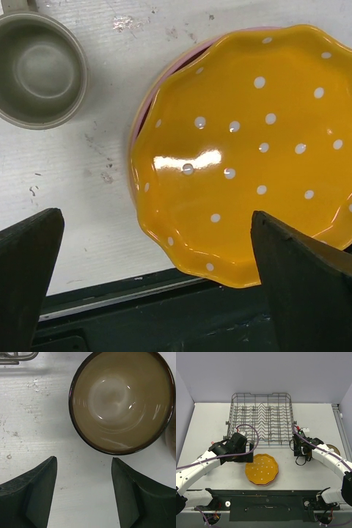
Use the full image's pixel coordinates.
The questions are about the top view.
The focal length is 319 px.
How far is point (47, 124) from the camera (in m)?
0.198
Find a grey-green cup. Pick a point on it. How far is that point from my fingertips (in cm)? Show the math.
Where the fingertips would meet: at (155, 216), depth: about 14.9 cm
Grey-green cup: at (30, 69), depth: about 22.7 cm
Ahead = object depth - fingertip depth = 22.7 - 14.9 = 7.8 cm
Right of the fingertips: about -9.3 cm
Down from the fingertips: about -9.6 cm
Distance = sqrt(ahead^2 + right^2 + down^2) = sqrt(7.8^2 + (-9.3)^2 + (-9.6)^2) = 15.5 cm
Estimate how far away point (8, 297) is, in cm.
10.0
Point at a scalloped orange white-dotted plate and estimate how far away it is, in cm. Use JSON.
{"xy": [264, 147], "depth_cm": 23.6}
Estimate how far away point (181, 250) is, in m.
0.250
